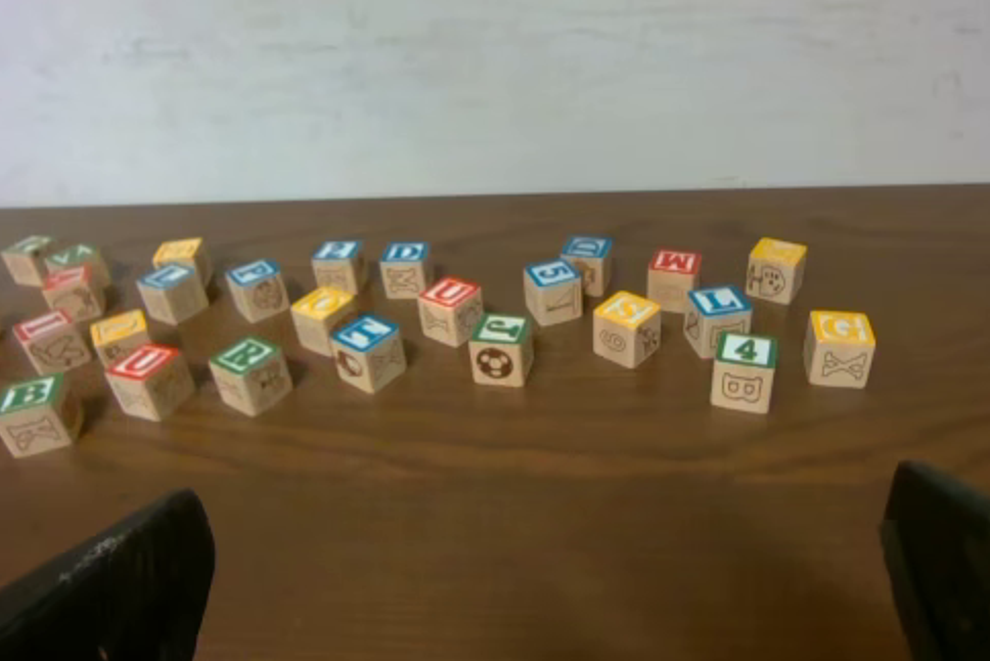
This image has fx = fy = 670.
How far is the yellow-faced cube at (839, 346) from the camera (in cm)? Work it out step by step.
Physical size ≈ 4.1 cm
Endpoints: (839, 312), (839, 385)
Size in pixels = 385 - 312 = 73 px
Depth = focal length * physical size / size in pixels = 670 * 4.1 / 73 = 37.6 cm
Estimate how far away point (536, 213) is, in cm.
58.7
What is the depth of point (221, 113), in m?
0.611
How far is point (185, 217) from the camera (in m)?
0.628
